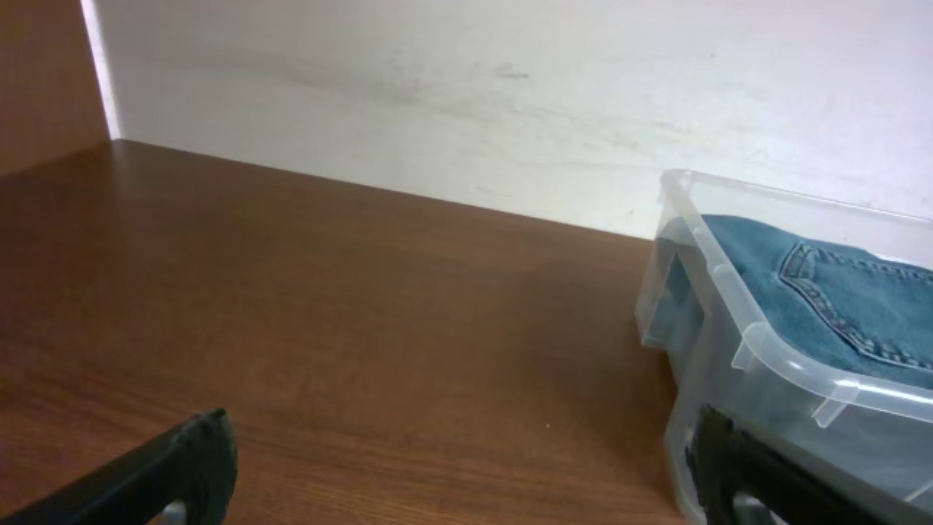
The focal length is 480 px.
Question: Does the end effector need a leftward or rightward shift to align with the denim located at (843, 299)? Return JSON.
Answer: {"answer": "right"}

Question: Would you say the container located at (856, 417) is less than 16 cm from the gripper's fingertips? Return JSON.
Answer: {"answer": false}

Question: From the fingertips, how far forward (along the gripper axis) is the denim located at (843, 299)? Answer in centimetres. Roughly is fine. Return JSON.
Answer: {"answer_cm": 20}

